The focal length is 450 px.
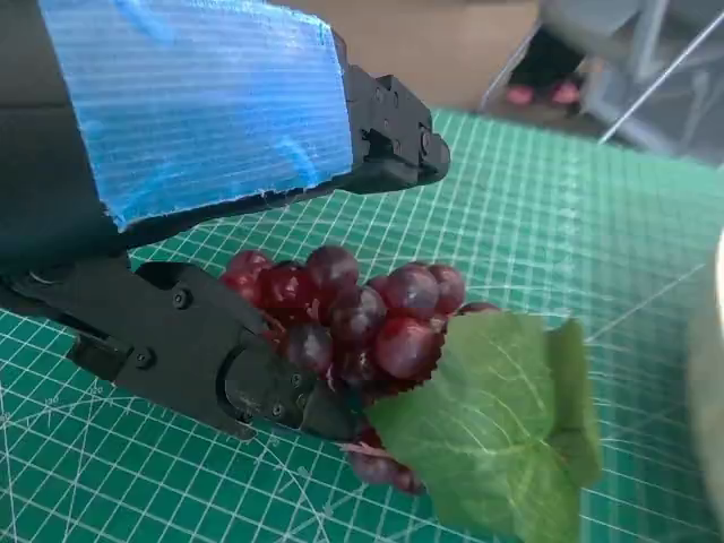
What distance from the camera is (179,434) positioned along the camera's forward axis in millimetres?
180

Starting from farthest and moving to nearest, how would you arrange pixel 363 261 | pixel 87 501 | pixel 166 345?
1. pixel 363 261
2. pixel 87 501
3. pixel 166 345

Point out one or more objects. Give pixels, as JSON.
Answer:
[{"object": "green leaf", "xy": [497, 434]}]

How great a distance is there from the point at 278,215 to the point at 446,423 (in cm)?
18.9

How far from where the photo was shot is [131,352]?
7.7 centimetres

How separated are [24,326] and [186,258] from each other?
0.080 m

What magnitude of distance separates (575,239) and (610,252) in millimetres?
21

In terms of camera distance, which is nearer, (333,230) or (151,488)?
(151,488)

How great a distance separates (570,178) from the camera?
31.6cm

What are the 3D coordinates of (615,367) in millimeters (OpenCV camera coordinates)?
(123, 45, 212)

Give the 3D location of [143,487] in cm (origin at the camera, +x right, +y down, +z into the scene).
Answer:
(-8.2, 8.1, 16.7)

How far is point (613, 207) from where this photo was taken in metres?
0.296

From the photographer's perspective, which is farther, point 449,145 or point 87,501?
point 449,145

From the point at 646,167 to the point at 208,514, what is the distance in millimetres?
361

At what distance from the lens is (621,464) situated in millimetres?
181

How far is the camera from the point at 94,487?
0.542 ft

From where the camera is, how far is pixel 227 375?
90mm

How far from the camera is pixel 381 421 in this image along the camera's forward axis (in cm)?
12.6
